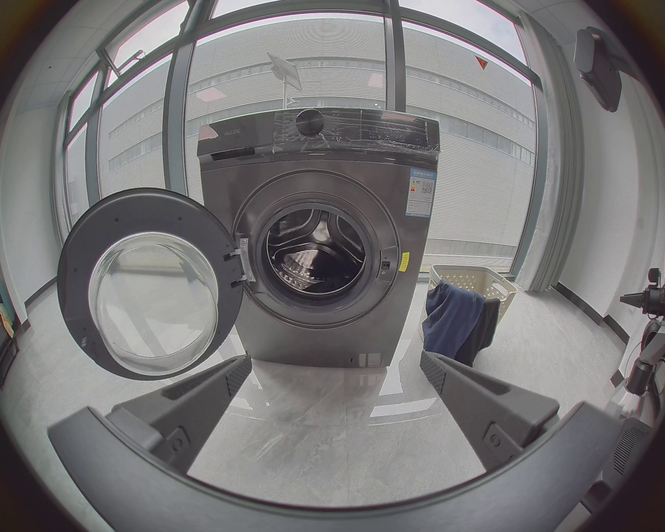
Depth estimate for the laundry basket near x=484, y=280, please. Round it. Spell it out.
Twenty-nine inches

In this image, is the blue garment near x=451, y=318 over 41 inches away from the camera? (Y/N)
N

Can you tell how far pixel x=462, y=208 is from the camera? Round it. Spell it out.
Forty-four inches

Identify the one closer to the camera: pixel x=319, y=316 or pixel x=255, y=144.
Pixel x=255, y=144

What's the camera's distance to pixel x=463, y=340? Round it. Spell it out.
Twenty-two inches

